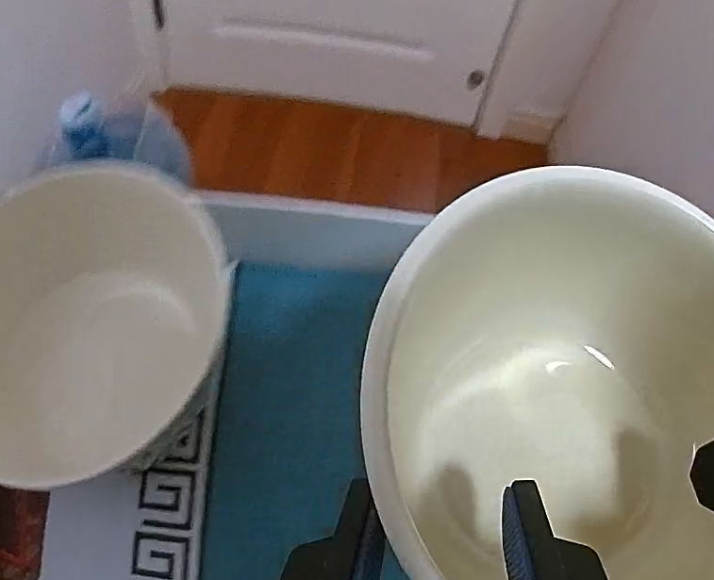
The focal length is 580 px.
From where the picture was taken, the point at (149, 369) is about 19.4 centimetres away.
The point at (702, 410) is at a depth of 15.2 centimetres.
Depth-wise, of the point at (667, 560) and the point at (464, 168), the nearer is the point at (667, 560).
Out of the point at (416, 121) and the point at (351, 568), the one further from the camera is the point at (416, 121).
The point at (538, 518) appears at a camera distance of 9.4 centimetres.
